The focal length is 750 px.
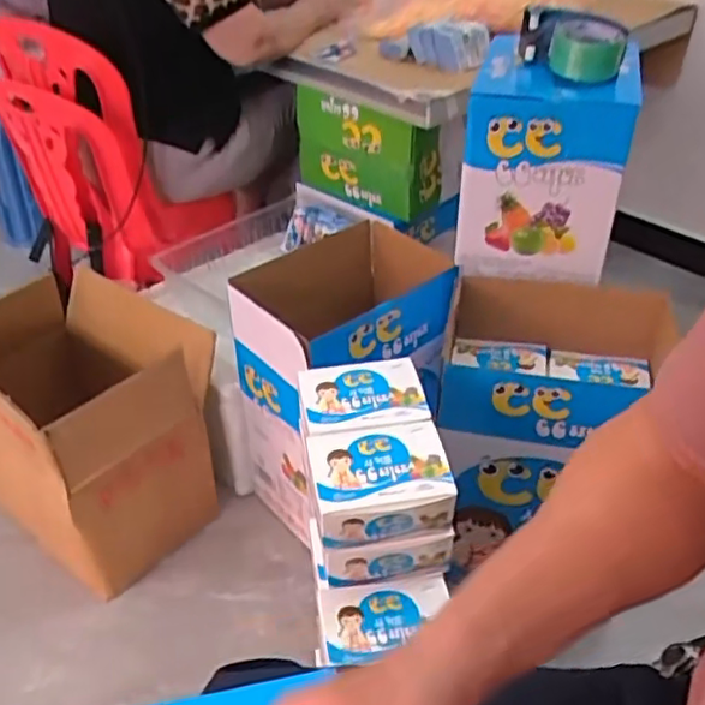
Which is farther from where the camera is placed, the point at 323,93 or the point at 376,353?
the point at 323,93

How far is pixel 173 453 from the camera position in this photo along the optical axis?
119.0 centimetres

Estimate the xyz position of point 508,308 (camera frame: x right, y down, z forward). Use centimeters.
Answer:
(23.4, -6.6, 113.1)

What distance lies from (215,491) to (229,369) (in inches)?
8.84

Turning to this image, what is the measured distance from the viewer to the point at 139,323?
1.127 metres

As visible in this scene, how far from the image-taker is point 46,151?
131.9 centimetres

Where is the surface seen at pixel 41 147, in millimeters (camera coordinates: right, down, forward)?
(-544, -359, 1305)

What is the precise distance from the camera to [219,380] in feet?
4.096

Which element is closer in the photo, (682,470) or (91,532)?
(682,470)

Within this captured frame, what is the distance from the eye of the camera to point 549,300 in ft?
3.666

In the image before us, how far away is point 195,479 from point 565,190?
2.429 feet

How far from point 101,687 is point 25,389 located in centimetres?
54.3

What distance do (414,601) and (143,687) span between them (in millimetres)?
576

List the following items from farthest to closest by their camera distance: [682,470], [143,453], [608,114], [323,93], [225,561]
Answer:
[323,93]
[225,561]
[143,453]
[608,114]
[682,470]

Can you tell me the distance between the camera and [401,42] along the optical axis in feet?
4.739

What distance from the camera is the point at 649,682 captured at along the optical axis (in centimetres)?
51.4

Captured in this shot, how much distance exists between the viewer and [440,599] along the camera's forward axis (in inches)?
31.62

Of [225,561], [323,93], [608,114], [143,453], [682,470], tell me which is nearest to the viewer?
[682,470]

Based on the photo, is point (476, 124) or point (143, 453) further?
point (143, 453)

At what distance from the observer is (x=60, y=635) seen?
1.140m

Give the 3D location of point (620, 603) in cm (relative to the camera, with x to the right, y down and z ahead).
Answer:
(15.5, 14.5, 43.3)

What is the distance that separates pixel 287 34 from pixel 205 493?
0.902 m

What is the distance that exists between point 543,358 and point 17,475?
0.807 metres
